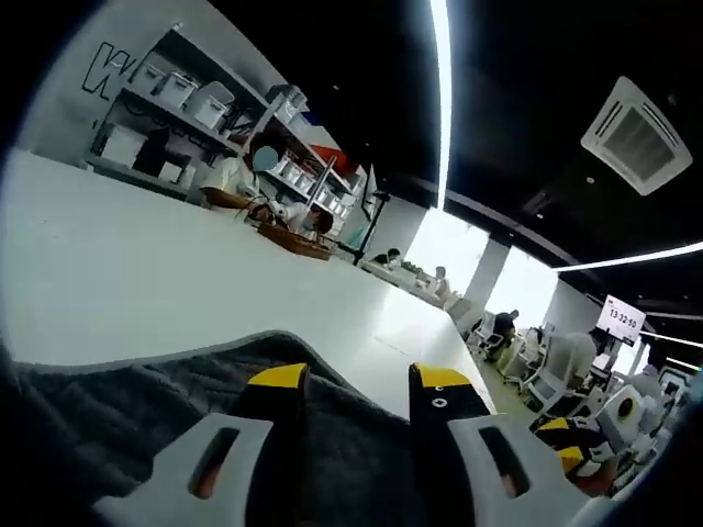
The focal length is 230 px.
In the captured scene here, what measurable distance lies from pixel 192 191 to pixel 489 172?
4.00m

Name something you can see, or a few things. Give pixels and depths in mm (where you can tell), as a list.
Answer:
- bare table [132, 264]
- wooden tray [291, 242]: 951 mm
- towel [132, 406]

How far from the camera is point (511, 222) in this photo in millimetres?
4196

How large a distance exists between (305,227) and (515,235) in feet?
16.17

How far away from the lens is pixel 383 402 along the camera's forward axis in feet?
0.73

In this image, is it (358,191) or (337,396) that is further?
(358,191)

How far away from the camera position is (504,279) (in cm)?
497.9

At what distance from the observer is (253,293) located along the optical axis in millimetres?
345

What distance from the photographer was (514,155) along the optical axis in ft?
7.87

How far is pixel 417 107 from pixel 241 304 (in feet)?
10.24

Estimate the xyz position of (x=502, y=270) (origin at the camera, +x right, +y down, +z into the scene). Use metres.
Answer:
(3.712, 0.181, 5.027)

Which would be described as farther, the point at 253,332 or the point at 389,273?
the point at 389,273

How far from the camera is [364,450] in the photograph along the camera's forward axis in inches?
5.34

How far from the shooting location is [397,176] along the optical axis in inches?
192.93

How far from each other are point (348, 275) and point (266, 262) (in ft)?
1.87

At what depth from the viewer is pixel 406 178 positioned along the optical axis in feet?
15.81

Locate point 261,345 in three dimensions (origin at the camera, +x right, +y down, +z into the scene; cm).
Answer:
(-9.1, 8.0, 20.4)

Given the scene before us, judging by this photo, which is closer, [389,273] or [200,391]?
[200,391]
